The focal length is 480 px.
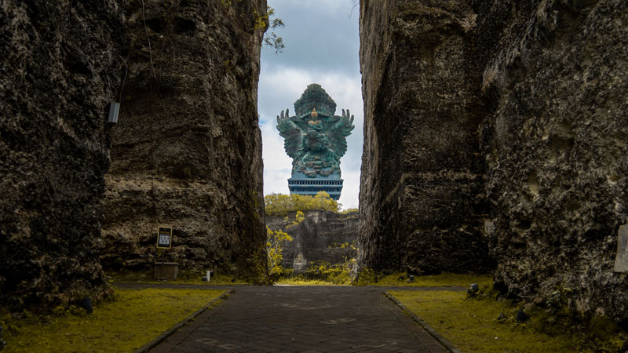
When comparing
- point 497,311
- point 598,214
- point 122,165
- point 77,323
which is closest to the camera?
point 598,214

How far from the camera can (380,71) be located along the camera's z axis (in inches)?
690

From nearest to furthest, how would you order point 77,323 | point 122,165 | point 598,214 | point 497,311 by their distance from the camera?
point 598,214, point 77,323, point 497,311, point 122,165

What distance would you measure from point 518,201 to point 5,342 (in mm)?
6277

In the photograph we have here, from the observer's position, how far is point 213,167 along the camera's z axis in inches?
540

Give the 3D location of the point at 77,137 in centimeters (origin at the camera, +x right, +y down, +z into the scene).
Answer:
(-332, -55, 673)

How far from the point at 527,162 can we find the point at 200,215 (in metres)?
8.93

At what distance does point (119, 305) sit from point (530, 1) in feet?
25.2

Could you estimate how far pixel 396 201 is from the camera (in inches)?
561

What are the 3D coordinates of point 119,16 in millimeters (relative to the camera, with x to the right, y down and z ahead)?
(-3256, -2690, 8031)

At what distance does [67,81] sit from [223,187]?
26.5ft

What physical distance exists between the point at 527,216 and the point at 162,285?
7791 mm

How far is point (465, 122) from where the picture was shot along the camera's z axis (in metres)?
13.8

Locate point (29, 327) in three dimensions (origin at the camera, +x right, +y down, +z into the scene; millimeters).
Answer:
(-3013, 1600, 5074)

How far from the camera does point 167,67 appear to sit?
534 inches

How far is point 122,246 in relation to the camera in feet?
40.6

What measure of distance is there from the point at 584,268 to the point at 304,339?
316 centimetres

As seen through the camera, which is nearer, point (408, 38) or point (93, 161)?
point (93, 161)

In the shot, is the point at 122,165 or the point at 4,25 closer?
the point at 4,25

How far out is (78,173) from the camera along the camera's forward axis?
6691mm

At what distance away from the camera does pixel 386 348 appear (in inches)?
204

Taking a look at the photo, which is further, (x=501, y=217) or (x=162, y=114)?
(x=162, y=114)

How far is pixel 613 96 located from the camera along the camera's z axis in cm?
477
